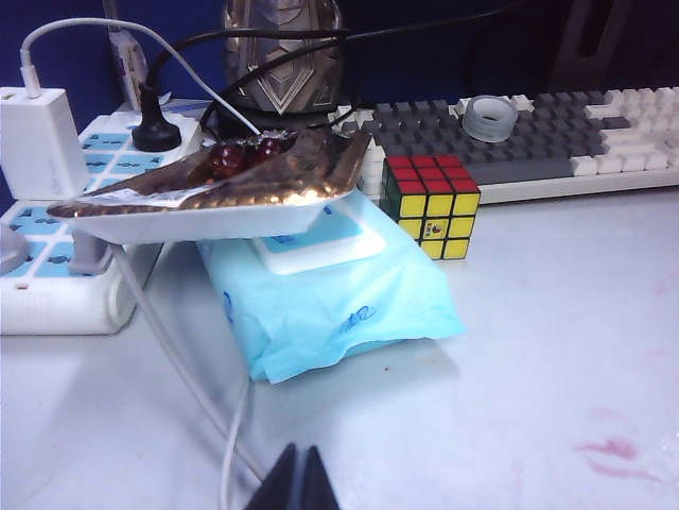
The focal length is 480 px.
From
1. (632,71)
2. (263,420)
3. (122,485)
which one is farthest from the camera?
(632,71)

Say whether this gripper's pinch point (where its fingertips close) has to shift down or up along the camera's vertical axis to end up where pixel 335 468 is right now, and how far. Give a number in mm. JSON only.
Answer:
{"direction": "down", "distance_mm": 59}

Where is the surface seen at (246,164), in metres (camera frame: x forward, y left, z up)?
(0.316, 0.067, 0.060)

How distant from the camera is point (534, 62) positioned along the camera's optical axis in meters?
0.595

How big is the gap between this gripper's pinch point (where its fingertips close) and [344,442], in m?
0.146

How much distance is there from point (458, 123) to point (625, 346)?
0.249 m

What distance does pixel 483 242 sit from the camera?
36.5cm

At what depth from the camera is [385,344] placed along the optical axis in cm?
27.5

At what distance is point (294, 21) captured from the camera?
42.4 cm

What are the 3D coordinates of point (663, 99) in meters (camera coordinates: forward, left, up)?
(0.469, -0.306, 0.152)

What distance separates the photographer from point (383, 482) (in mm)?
217

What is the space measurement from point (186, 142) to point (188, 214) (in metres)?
0.234

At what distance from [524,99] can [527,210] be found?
12.5 centimetres

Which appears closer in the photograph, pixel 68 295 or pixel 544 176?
pixel 68 295

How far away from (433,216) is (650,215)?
0.209 metres

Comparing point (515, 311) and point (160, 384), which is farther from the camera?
point (515, 311)

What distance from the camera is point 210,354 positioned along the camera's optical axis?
0.894 ft

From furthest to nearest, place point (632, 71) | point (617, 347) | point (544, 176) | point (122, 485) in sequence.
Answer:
point (632, 71) → point (544, 176) → point (617, 347) → point (122, 485)

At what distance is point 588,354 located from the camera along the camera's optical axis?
282 mm

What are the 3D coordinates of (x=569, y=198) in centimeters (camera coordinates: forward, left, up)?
(42.1, -19.2, 5.1)

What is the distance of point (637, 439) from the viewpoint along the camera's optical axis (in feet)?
0.782

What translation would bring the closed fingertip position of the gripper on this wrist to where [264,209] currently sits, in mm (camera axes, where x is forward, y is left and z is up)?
(113, 27, 58)

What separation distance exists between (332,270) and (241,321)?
2.19 inches

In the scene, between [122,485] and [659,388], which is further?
[659,388]

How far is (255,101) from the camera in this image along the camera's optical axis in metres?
0.465

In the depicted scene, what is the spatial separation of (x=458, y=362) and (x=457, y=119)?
0.269 meters

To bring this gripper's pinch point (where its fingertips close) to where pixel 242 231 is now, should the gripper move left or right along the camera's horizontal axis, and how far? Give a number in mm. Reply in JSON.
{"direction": "left", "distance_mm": 39}
